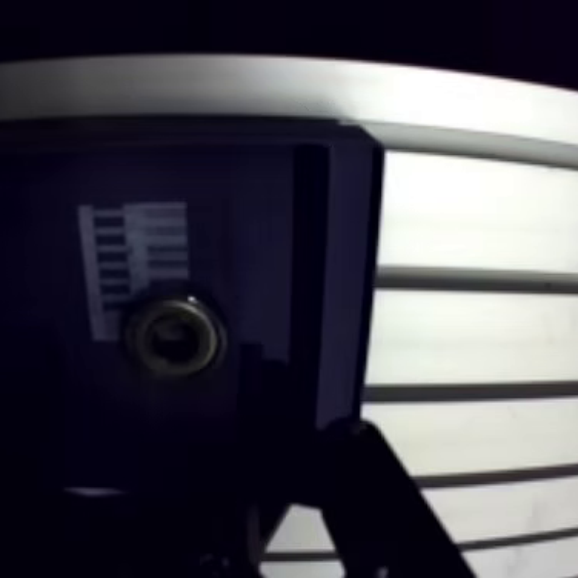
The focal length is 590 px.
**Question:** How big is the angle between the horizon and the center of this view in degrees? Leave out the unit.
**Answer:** 65

